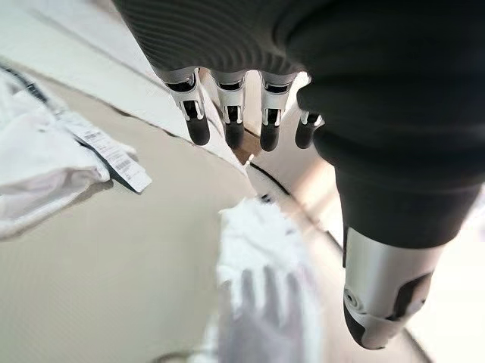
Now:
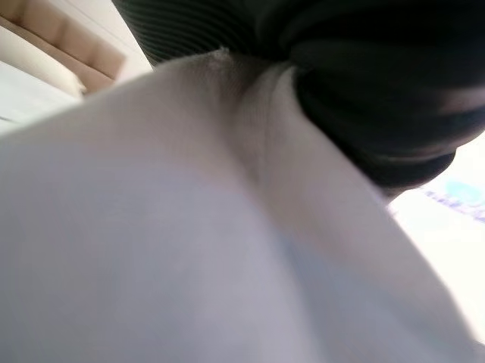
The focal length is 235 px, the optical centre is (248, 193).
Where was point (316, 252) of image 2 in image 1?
out of view
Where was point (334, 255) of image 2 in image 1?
out of view
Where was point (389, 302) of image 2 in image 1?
out of view
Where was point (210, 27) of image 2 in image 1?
moved
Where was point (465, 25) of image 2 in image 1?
on the gripper
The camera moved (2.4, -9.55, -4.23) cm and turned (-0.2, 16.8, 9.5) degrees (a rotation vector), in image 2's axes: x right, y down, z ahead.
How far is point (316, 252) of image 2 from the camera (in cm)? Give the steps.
Match in image 1: out of view, so can't triangulate
Depth: about 6.4 cm
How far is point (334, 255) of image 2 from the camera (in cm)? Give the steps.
Match in image 1: out of view, so can't triangulate
Depth: about 6.3 cm
